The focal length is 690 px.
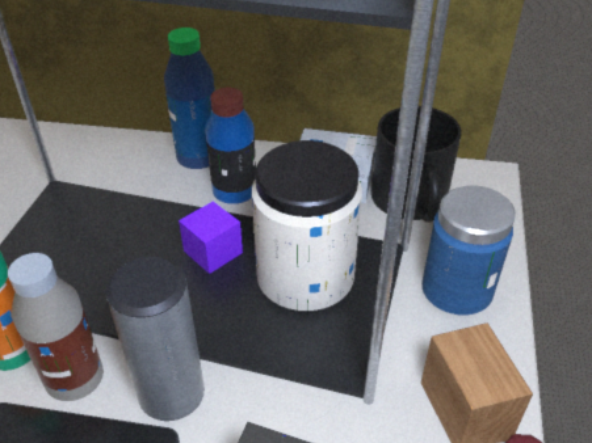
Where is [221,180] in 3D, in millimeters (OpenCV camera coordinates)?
(-74, -41, 681)

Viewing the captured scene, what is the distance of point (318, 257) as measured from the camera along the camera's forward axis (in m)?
0.539

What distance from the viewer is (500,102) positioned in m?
2.276

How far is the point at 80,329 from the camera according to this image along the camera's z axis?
493 millimetres

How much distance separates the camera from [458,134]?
2.123 ft

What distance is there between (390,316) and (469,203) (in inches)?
4.67

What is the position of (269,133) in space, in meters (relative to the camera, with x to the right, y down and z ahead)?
(-0.043, -0.141, 1.105)

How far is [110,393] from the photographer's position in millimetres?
533

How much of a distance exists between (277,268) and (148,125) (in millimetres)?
651

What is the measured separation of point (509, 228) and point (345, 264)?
5.06 inches

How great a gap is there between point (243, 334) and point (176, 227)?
150 mm

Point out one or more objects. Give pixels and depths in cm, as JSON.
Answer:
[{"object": "can", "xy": [158, 336], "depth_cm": 44.1}, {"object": "jar", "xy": [306, 223], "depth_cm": 51.5}]

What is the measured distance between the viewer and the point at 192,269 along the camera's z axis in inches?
24.61

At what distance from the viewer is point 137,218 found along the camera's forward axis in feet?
2.217

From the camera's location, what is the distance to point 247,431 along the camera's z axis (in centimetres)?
42.1
